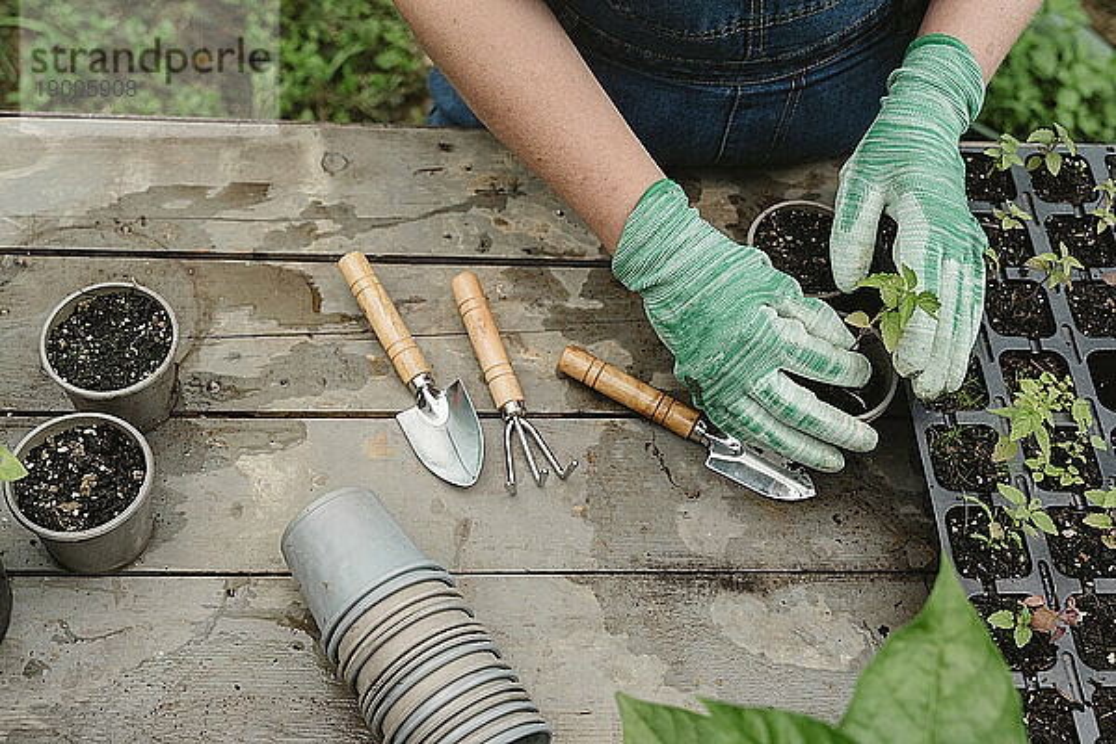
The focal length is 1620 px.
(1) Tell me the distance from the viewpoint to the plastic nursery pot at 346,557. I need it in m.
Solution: 1.077m
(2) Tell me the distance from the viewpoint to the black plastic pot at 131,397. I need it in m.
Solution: 1.124m
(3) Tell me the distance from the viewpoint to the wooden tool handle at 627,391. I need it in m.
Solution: 1.200m
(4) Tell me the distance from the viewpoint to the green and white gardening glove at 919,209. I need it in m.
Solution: 1.172m
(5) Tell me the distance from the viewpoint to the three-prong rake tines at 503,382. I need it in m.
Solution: 1.192m
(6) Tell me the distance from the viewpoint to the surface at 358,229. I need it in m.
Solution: 1.268m
